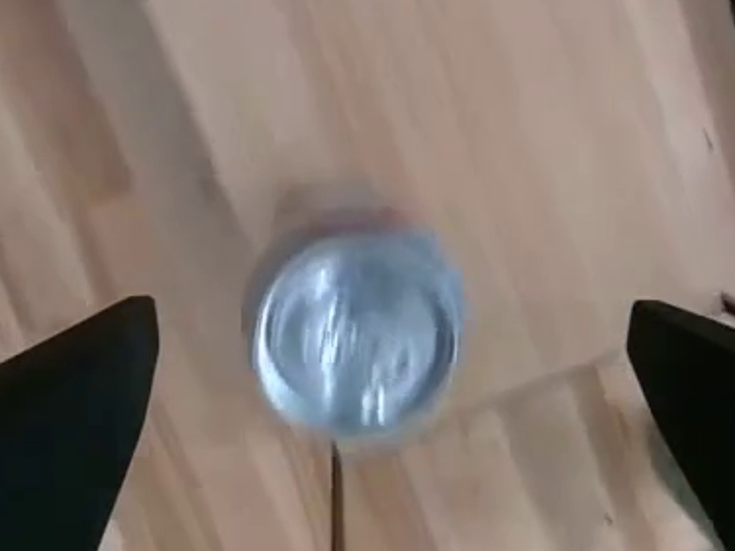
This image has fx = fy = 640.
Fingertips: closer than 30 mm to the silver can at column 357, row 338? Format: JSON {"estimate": false}
